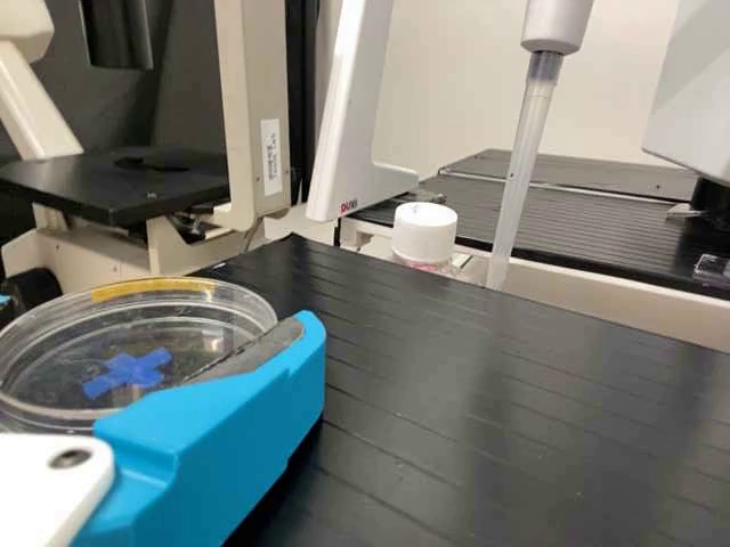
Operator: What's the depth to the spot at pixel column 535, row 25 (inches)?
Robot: The camera is 11.1 inches from the spot at pixel column 535, row 25.
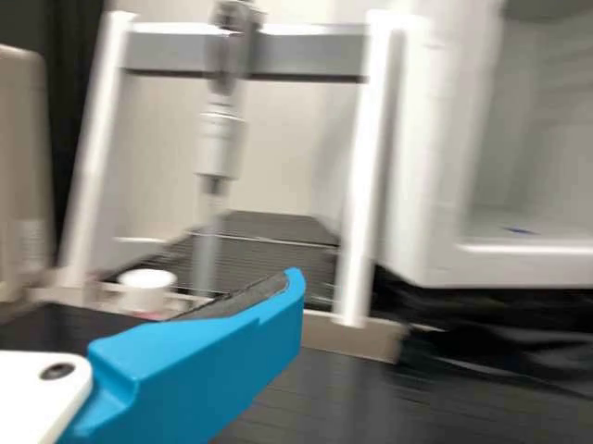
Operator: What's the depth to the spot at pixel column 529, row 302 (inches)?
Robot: The camera is 15.0 inches from the spot at pixel column 529, row 302.
